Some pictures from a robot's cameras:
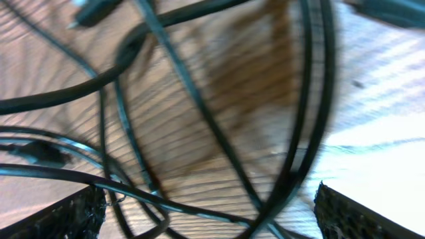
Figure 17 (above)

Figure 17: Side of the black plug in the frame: left.
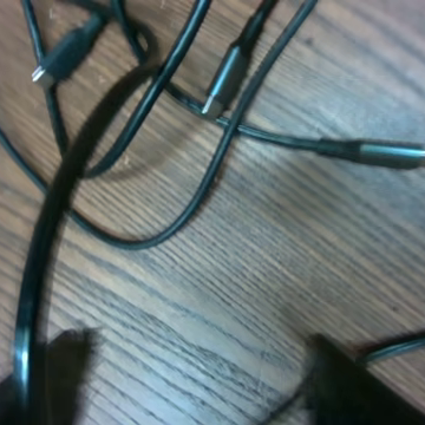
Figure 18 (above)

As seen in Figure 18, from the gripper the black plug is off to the left.
